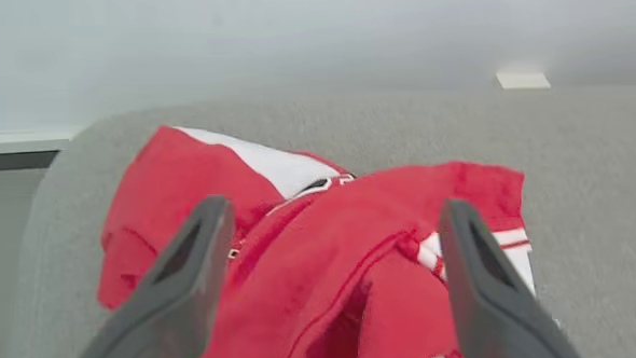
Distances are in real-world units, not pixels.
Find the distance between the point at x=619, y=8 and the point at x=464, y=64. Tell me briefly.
18.8 cm
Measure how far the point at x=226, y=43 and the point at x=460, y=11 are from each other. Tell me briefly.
It comes to 27.0 cm.
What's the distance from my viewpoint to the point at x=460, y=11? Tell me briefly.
59.0 cm.
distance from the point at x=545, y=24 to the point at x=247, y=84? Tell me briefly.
Roughly 37.0 cm.
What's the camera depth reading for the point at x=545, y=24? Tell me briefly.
61.1 cm.
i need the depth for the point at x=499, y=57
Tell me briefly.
About 65.1 cm from the camera.
